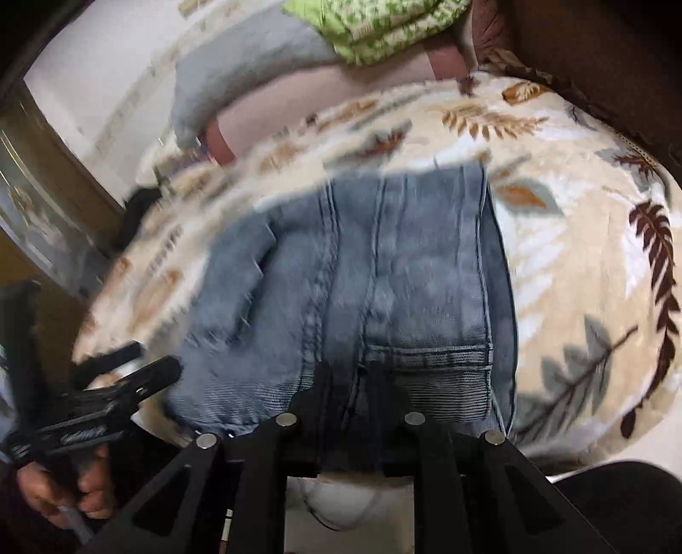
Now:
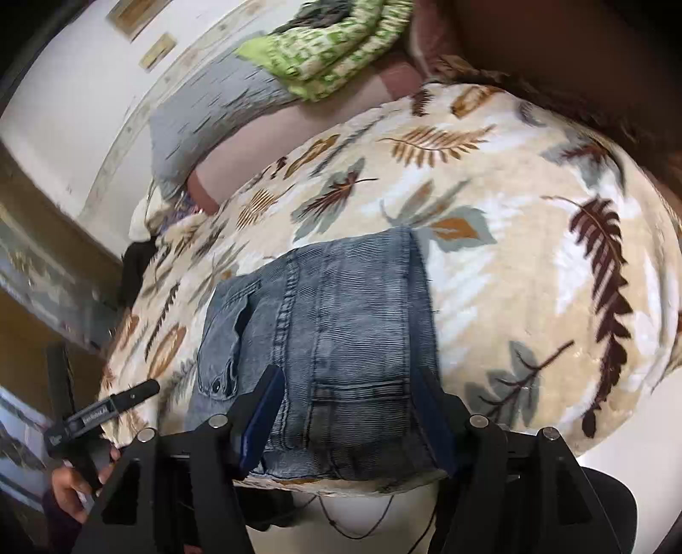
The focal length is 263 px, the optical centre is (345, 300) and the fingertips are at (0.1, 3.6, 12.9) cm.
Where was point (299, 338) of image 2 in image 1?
[347, 282]
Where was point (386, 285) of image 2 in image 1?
[461, 227]
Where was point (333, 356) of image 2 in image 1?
[392, 309]
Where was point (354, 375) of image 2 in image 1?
[420, 335]
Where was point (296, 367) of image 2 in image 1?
[341, 320]
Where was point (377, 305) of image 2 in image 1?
[450, 250]
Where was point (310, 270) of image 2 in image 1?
[363, 203]
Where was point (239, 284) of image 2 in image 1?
[261, 219]
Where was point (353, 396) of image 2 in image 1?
[418, 363]
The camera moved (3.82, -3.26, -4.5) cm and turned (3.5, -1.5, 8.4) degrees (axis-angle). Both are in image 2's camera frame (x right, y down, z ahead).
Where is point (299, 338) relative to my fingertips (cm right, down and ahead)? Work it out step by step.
Same point in image 1: (347, 282)
Lens distortion: small
Corrected for the turn = (347, 282) rotated by (-3.5, 1.5, -8.4) degrees = (352, 297)
Parallax in x = 352 - 299 = 53 px
Pixels from centre = 352 - 345 = 7 px
Depth = (focal length * move right - pixels from centre * move ahead) / parallax = (263 * 3.82 - 7 * (-4.5)) / 53 = (1004.66 - (-31.5)) / 53 = 1036.16 / 53 = 19.6 cm
Right of the camera = (x - centre x) * depth / focal length = (299 - 345) * 19.6 / 263 = -3.4 cm
Down from the camera = (y - centre y) * depth / focal length = (338 - 300) * 19.6 / 263 = 2.8 cm
From the fingertips = (right, down, depth) - fingertips = (-3.4, 2.8, 19.6) - (0.1, 3.6, 12.9) = (-3.5, -0.8, 6.7) cm
Would closing now pinch that exact spot? no
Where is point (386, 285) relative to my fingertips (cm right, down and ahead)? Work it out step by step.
Same point in image 1: (461, 227)
Lens distortion: too large to triangulate
Depth by eye: about 18.8 cm
Right of the camera = (x - centre x) * depth / focal length = (386 - 345) * 18.8 / 263 = 2.9 cm
Down from the camera = (y - centre y) * depth / focal length = (285 - 300) * 18.8 / 263 = -1.1 cm
From the fingertips = (right, down, depth) - fingertips = (2.9, -1.1, 18.8) - (0.1, 3.6, 12.9) = (2.8, -4.7, 5.9) cm
Would closing now pinch that exact spot? no
